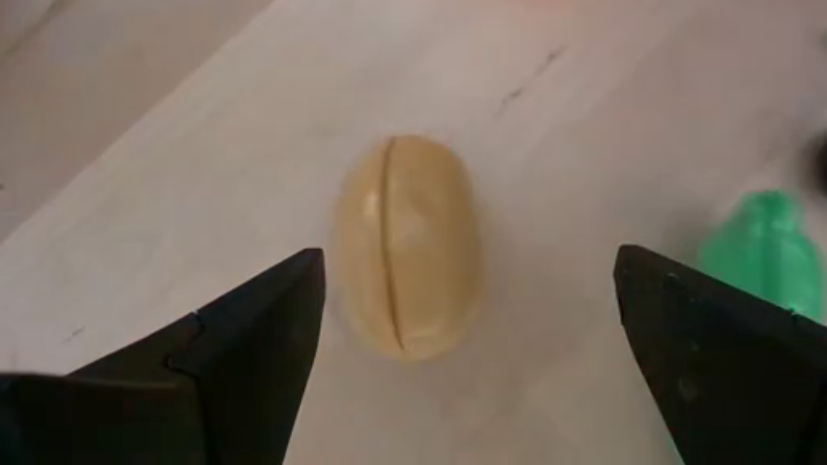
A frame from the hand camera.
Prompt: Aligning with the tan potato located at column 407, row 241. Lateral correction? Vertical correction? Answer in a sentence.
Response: Translate 11 mm left and 4 mm up.

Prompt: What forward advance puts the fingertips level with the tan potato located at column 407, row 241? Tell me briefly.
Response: 6 mm ahead.

